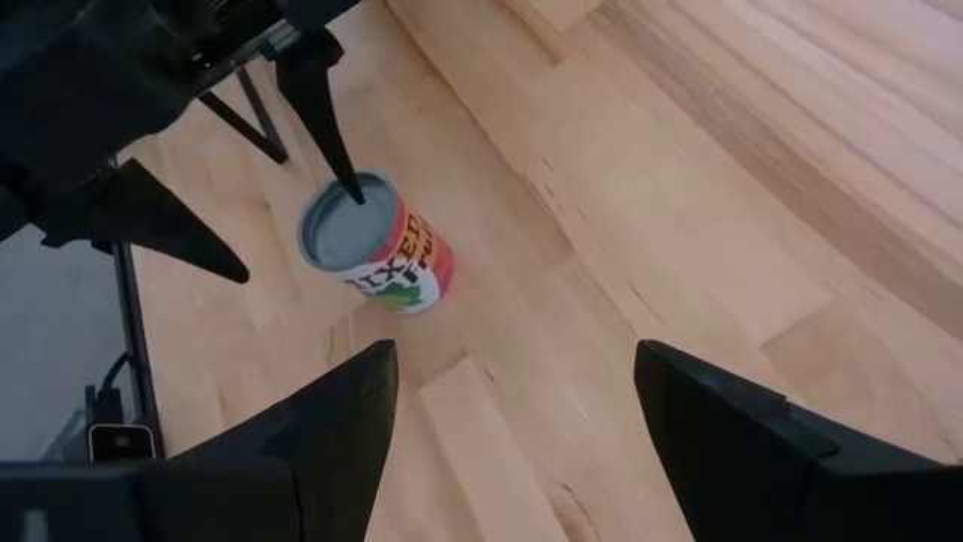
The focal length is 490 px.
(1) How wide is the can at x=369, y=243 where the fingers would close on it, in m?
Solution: 0.06 metres
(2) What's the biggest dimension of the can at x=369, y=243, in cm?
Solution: It measures roughly 10 centimetres.
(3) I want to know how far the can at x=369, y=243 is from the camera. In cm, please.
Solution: I'd estimate 27 centimetres.
